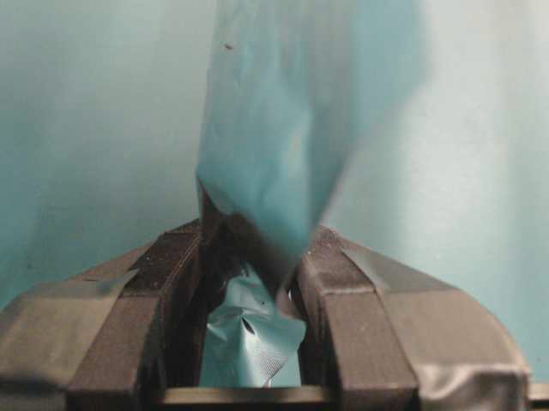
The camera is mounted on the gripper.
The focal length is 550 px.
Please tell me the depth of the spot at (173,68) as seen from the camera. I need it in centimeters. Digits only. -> 18.6
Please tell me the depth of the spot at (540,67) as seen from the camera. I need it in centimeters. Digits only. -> 21.7
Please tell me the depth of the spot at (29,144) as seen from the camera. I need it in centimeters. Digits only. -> 16.9
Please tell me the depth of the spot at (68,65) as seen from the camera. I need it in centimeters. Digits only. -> 17.9
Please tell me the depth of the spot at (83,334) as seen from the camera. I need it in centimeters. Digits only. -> 6.7
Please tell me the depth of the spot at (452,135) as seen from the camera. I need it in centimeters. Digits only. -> 19.8
